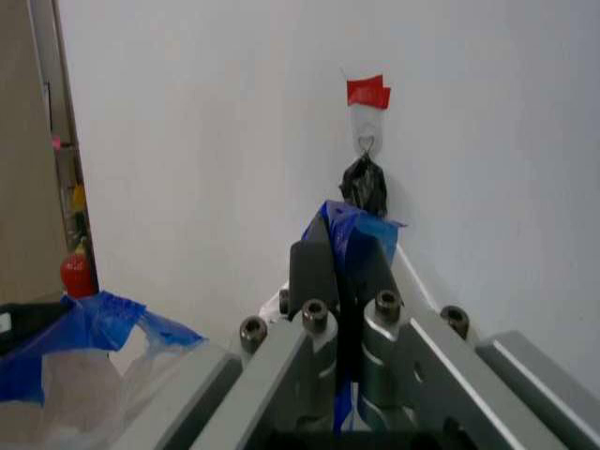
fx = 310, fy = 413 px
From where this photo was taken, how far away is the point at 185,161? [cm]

60.9 centimetres

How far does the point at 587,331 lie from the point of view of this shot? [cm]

33.3 centimetres

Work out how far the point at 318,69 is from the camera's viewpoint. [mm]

444 millimetres

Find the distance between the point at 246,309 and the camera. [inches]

23.1 inches

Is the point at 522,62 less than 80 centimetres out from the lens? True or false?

true

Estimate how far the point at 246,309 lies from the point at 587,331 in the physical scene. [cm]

49.0 centimetres

